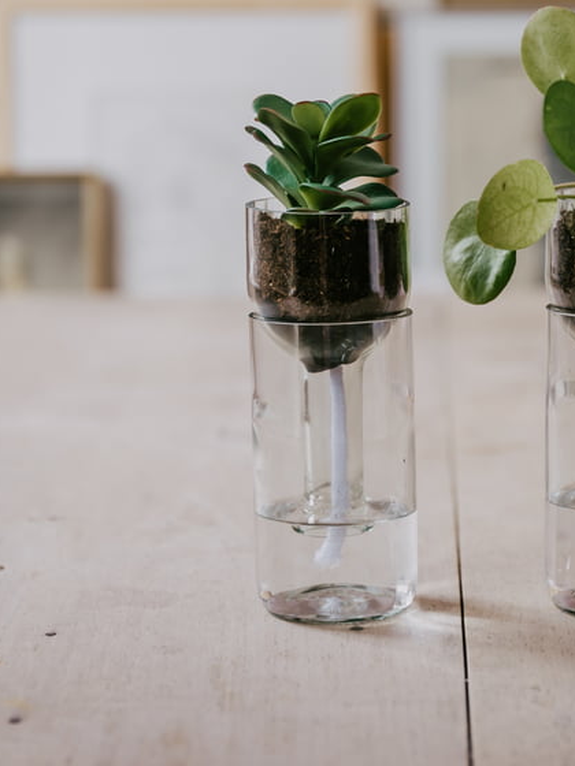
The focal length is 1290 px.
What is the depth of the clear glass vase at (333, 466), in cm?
63.0
